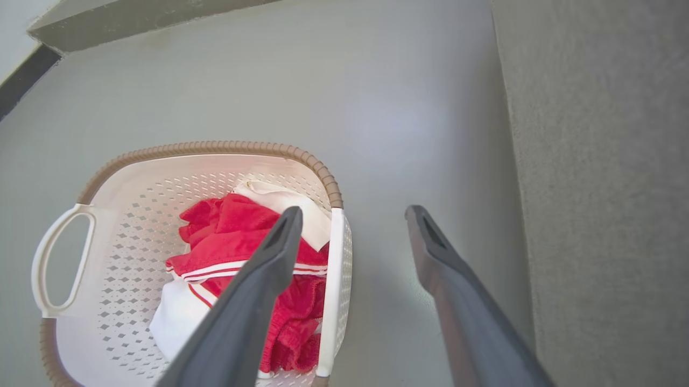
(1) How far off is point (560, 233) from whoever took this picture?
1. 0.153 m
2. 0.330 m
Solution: 1
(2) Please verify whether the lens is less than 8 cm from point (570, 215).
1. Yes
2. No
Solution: 2
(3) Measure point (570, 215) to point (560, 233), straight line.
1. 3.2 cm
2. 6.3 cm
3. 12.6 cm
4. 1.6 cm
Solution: 4
